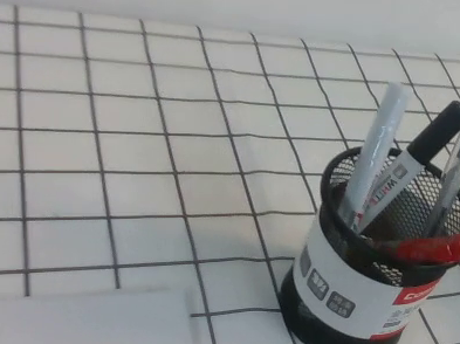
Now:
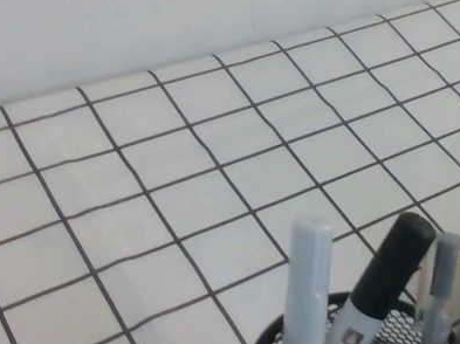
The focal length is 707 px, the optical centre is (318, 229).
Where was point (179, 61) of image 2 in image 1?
[322, 40]
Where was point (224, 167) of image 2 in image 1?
[333, 109]
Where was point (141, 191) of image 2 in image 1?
[274, 103]
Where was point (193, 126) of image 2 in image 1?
[320, 80]
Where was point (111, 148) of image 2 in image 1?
[262, 73]
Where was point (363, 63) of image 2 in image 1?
[453, 83]
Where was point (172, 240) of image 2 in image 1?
[286, 136]
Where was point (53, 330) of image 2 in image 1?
[196, 156]
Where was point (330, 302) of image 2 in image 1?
[390, 153]
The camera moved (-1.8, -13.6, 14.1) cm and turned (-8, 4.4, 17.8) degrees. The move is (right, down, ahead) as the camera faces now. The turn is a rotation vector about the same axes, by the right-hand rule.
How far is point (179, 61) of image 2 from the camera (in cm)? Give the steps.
Same point in image 1: (322, 40)
Lens distortion: small
Corrected for the turn = (322, 40) rotated by (8, -4.4, -17.8) degrees = (190, -53)
Parallax in y = -53 - 61 = -114 px
Pixels from centre = -53 - 229 = -282 px
Depth = (focal length * move down - pixels from centre * move ahead) / parallax = (707 * (-13.6) - (-282) * 14.1) / (-114) = (-9615.2 - (-3976.2)) / (-114) = -5639 / (-114) = 49.5 cm
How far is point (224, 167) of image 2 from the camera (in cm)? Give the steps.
Same point in image 1: (333, 109)
Lens distortion: small
Corrected for the turn = (333, 109) rotated by (8, -4.4, -17.8) degrees = (225, 15)
Parallax in y = 15 - 167 = -152 px
Pixels from centre = 15 - 229 = -214 px
Depth = (focal length * move down - pixels from centre * move ahead) / parallax = (707 * (-13.6) - (-214) * 14.1) / (-152) = (-9615.2 - (-3017.4)) / (-152) = -6597.8 / (-152) = 43.4 cm
